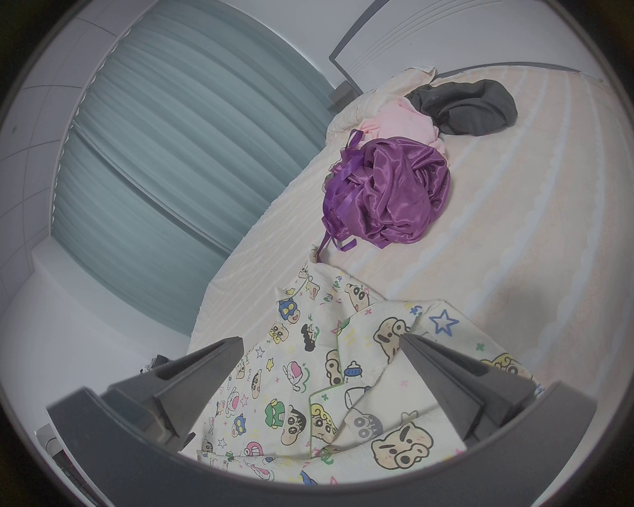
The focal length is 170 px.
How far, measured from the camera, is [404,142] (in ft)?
0.710

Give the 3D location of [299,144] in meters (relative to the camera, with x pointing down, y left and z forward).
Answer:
(-0.896, 0.135, 1.250)

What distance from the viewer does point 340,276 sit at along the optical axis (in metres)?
0.258

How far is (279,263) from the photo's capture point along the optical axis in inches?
18.93

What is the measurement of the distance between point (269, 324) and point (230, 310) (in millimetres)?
320

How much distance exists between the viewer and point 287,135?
119.3cm

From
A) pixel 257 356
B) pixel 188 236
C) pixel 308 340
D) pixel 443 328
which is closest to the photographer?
pixel 443 328

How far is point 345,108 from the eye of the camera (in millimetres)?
906

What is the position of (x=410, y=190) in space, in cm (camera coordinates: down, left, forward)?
(-8.3, -12.4, 20.0)

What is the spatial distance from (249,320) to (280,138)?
52.74 inches

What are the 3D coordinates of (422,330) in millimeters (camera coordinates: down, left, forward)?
(75, -105, 144)

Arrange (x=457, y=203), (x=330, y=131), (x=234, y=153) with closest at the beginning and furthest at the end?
1. (x=457, y=203)
2. (x=330, y=131)
3. (x=234, y=153)

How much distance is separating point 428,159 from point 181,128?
5.437 ft

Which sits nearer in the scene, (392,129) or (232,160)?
(392,129)

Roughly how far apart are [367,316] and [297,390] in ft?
0.465

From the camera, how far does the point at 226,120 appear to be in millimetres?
1010

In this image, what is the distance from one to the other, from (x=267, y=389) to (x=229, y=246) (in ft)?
4.905

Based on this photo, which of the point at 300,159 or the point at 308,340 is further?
the point at 300,159

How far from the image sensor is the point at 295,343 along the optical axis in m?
0.258

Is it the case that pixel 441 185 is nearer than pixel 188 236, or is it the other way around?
pixel 441 185

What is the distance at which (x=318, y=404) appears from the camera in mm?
154

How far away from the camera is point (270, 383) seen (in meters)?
0.240

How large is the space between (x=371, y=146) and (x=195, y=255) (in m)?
1.758
